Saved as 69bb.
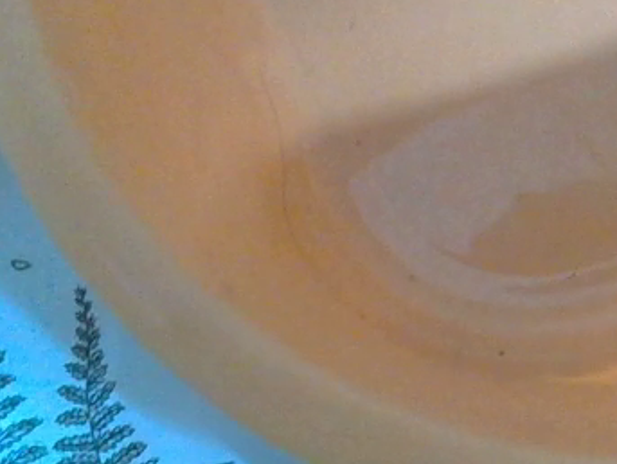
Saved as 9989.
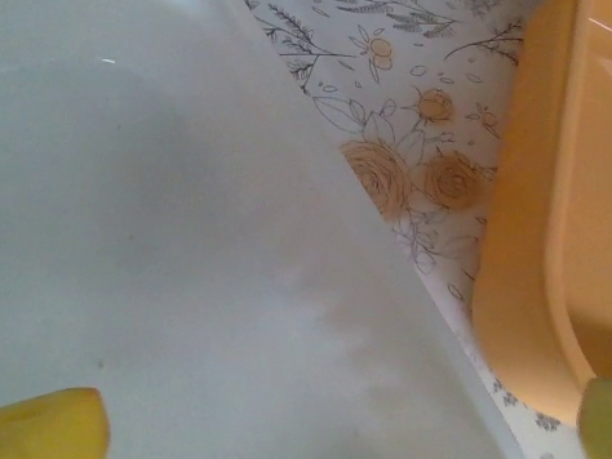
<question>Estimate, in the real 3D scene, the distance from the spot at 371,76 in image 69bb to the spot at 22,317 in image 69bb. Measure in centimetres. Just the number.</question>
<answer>6.9</answer>
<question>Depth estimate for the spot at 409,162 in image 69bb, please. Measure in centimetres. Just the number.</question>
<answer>11.0</answer>
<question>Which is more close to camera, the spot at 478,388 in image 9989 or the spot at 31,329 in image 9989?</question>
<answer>spot at 31,329 in image 9989</answer>
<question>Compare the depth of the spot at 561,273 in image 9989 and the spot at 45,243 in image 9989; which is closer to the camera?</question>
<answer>spot at 561,273 in image 9989</answer>
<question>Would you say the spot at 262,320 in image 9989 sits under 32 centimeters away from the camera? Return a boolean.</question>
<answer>True</answer>
